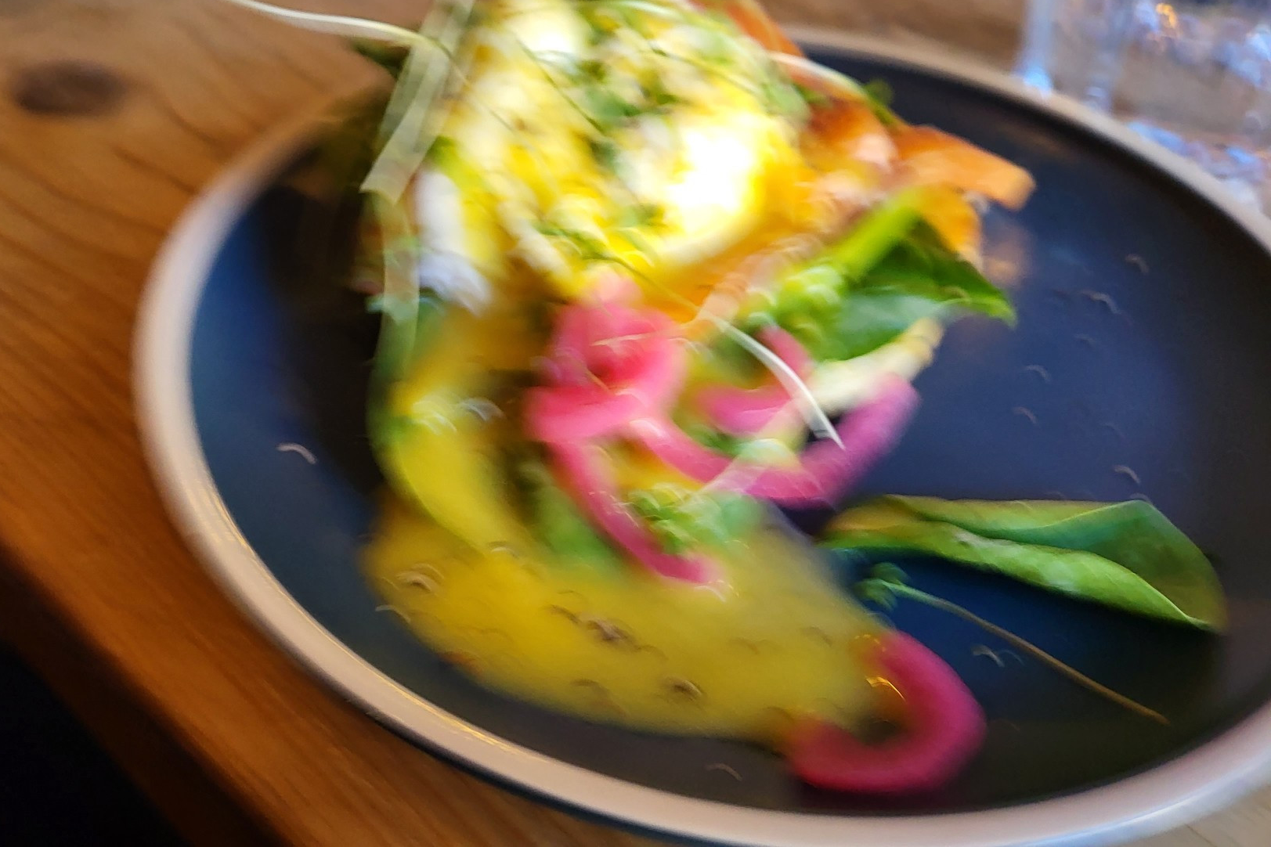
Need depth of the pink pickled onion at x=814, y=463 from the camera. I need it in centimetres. 31.5
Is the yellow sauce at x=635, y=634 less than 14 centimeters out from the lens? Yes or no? no
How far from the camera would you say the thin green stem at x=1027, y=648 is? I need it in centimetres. 27.4
